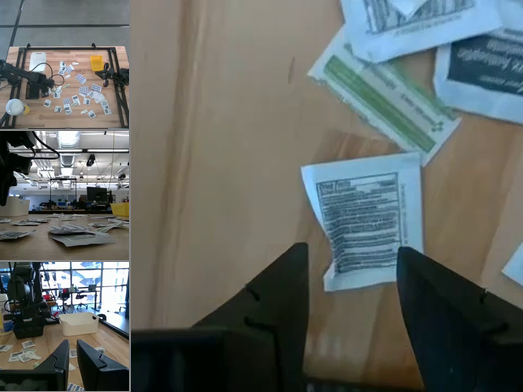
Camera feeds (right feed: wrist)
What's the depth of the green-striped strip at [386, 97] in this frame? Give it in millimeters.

approximately 140 mm

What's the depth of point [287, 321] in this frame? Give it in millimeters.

approximately 69 mm

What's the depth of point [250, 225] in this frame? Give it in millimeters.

approximately 147 mm

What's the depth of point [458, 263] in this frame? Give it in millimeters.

approximately 158 mm

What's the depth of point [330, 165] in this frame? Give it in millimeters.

approximately 144 mm

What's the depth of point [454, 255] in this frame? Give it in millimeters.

approximately 157 mm

